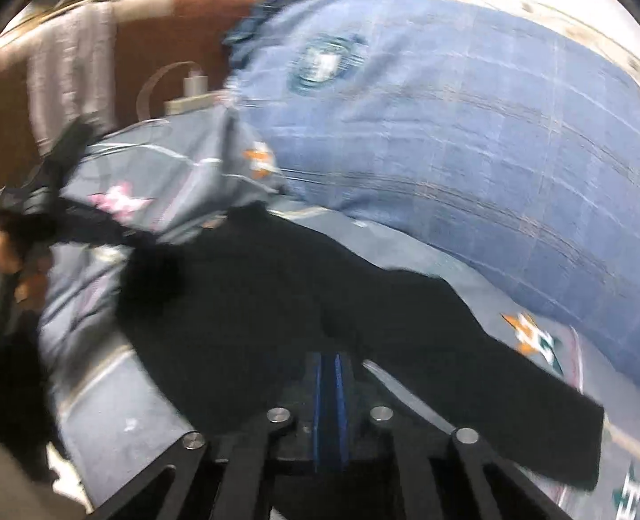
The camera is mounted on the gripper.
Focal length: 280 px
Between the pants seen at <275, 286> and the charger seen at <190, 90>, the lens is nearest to the pants.
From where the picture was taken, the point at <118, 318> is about 241 mm away.
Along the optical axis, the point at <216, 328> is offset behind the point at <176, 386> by 45 mm.
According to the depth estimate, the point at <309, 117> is 448 mm from the camera.
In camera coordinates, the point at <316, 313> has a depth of 242 mm.
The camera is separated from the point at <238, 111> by 517 mm.
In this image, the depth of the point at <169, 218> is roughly 360 mm.
